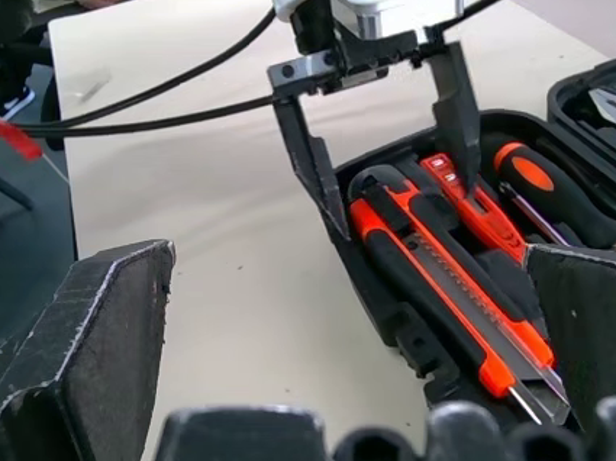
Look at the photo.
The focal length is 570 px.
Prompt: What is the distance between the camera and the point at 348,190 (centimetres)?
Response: 31.0

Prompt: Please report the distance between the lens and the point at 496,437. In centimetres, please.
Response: 5.2

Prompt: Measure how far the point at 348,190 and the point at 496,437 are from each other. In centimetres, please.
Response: 26.1

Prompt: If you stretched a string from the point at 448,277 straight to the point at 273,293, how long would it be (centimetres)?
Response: 9.3

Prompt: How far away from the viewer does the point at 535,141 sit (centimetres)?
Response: 32.3

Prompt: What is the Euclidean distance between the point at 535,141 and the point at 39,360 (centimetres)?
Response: 31.3

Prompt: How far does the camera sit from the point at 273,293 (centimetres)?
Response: 29.9

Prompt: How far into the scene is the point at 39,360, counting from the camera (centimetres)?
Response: 6.0

